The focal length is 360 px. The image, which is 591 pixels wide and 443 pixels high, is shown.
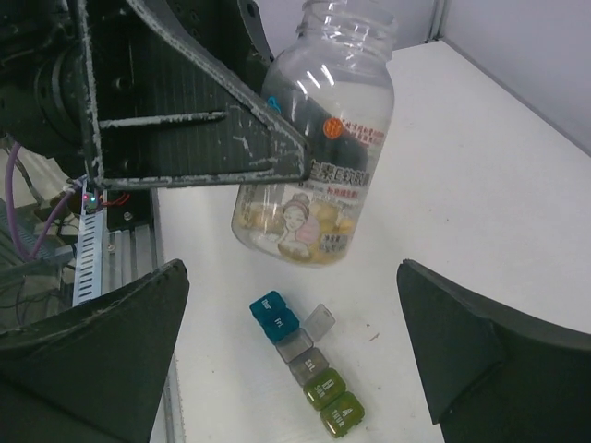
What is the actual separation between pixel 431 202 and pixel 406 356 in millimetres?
245

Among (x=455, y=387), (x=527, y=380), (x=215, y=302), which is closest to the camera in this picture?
(x=527, y=380)

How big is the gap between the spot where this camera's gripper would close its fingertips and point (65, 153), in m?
0.160

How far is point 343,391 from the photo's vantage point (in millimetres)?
368

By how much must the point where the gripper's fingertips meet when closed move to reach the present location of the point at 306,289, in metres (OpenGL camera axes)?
(0.013, -0.068, -0.323)

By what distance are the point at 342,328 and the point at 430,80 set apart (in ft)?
1.907

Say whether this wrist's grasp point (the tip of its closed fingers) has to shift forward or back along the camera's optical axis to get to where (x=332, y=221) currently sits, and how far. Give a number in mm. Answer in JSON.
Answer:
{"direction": "back", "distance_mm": 21}

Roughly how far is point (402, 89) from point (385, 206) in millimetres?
324

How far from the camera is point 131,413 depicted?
0.098 metres

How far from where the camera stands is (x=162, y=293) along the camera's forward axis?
0.120 m

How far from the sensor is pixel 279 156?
0.378 ft

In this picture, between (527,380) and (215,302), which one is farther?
(215,302)

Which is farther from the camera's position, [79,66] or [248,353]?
[248,353]

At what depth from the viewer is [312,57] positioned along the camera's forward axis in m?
0.120

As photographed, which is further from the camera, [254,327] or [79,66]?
[254,327]

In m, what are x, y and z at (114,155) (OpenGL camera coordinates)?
(-0.068, 0.026, -0.134)

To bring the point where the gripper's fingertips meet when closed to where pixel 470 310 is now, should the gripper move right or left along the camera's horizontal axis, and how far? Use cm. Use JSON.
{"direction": "right", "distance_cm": 4.5}

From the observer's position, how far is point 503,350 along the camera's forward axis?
0.074 m

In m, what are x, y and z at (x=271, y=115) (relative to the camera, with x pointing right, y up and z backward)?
(-0.008, 0.035, -0.115)

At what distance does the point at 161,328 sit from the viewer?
118 millimetres

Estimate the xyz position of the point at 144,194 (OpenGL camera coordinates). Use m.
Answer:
(-0.249, 0.049, -0.586)

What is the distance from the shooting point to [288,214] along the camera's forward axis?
12.6cm

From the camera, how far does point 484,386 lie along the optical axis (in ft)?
0.269

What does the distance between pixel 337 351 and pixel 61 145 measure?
343 mm

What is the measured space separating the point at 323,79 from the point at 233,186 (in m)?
0.491

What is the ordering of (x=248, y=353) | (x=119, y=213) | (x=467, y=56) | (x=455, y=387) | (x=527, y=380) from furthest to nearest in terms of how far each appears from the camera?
1. (x=467, y=56)
2. (x=119, y=213)
3. (x=248, y=353)
4. (x=455, y=387)
5. (x=527, y=380)

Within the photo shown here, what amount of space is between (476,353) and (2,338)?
103 millimetres
